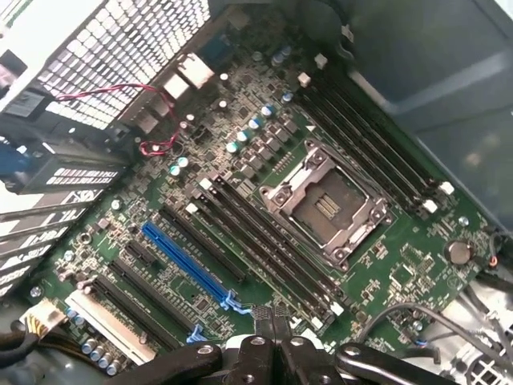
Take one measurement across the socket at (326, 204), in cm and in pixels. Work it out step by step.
Real size ≈ 8.6 cm
Opposite edges: (291, 171), (364, 239)
Size in the image = √((364 - 291)² + (239 - 171)²) = 100 px
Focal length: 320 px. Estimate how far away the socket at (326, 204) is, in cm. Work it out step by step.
Distance from the camera = focal length · real size / size in the image = 320 · 8.6 / 100 = 27.5 cm
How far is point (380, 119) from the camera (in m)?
0.272
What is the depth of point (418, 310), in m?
0.256
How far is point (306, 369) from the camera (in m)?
0.087
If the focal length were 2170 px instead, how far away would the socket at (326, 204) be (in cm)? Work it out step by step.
Distance from the camera = focal length · real size / size in the image = 2170 · 8.6 / 100 = 186.6 cm
